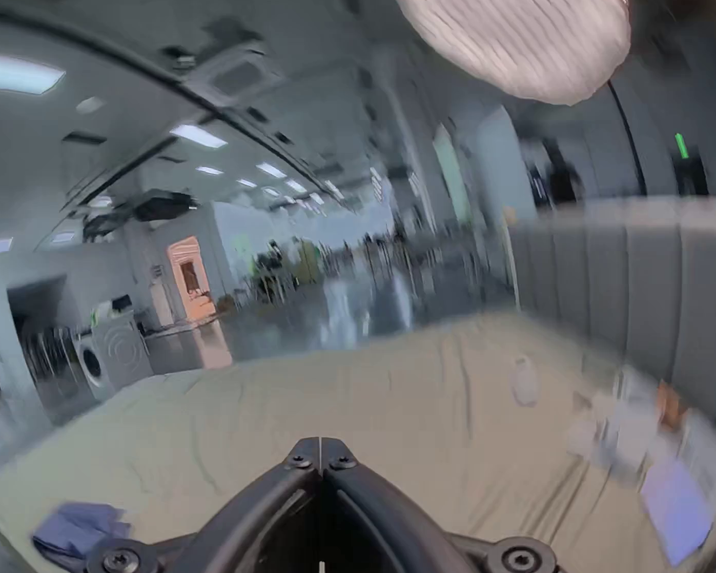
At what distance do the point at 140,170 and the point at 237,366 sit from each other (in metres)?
8.337

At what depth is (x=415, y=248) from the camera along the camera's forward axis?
3314mm

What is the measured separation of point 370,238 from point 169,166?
6.129 m

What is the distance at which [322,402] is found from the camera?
76.4 cm

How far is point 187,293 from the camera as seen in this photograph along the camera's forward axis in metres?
7.174

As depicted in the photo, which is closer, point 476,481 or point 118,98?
point 476,481

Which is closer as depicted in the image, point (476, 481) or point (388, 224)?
point (476, 481)

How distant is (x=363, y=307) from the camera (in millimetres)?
4155

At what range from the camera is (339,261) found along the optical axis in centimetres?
772.4

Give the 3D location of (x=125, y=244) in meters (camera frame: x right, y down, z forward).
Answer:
(-6.662, -1.415, 6.585)

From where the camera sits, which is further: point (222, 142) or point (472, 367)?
point (222, 142)

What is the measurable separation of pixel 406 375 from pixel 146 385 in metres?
1.277

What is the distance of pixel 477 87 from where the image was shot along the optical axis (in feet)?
19.853

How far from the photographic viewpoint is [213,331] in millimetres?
4980

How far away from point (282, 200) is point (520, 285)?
24.528 ft

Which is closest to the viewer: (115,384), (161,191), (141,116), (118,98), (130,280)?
(115,384)

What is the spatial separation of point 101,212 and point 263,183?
458.6 centimetres

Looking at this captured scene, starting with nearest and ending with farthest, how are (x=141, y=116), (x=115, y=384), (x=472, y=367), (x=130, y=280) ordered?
(x=472, y=367) → (x=115, y=384) → (x=141, y=116) → (x=130, y=280)

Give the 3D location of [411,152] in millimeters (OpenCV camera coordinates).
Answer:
(1202, -2867, 5847)

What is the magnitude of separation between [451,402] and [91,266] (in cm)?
862.8

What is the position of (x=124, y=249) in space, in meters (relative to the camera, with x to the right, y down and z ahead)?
(-6.662, -1.273, 6.546)

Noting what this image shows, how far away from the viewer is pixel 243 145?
23.772ft

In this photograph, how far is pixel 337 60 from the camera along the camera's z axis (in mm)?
5388
